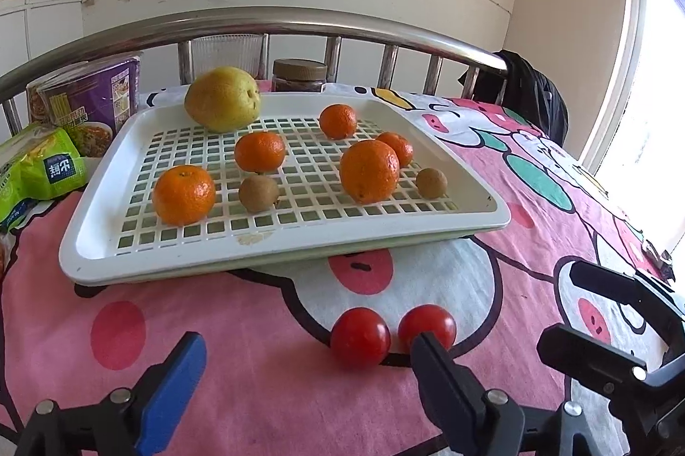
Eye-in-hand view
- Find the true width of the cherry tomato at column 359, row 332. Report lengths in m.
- The breadth of the cherry tomato at column 359, row 332 is about 0.027 m.
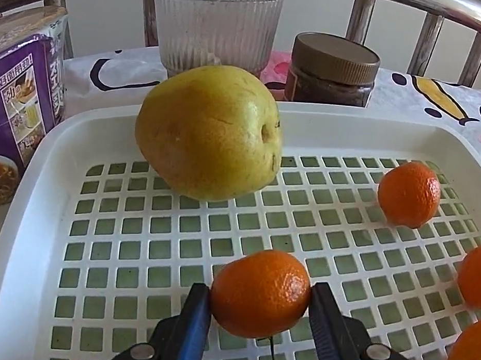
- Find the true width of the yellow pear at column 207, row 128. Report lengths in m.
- The breadth of the yellow pear at column 207, row 128 is about 0.071 m.
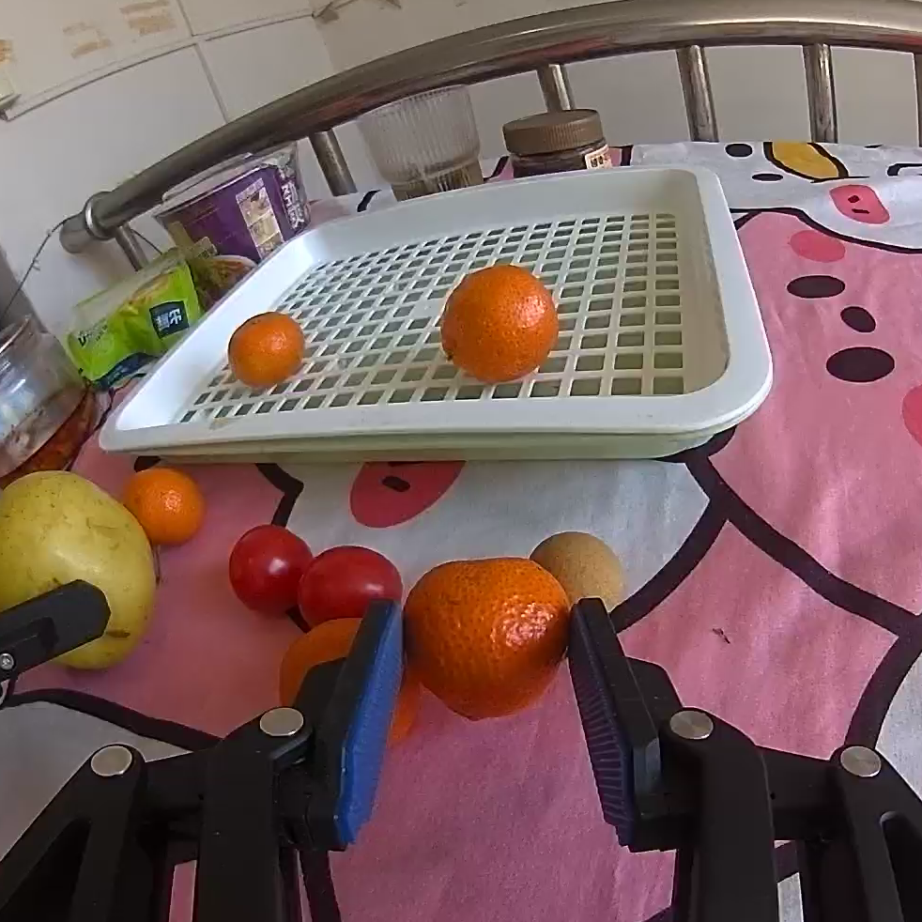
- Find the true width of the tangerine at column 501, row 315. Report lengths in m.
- The breadth of the tangerine at column 501, row 315 is about 0.044 m.
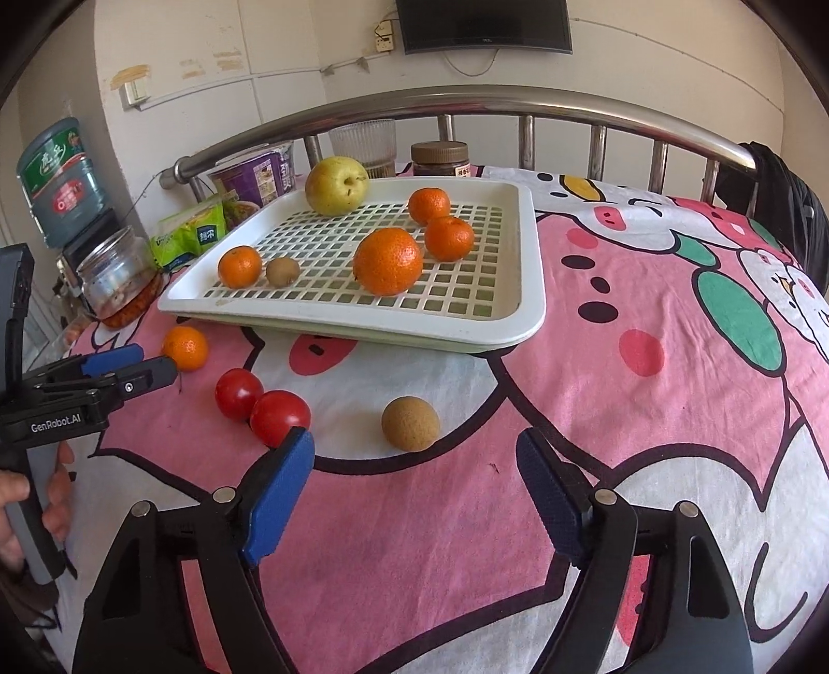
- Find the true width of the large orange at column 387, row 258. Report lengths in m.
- The breadth of the large orange at column 387, row 258 is about 0.043 m.
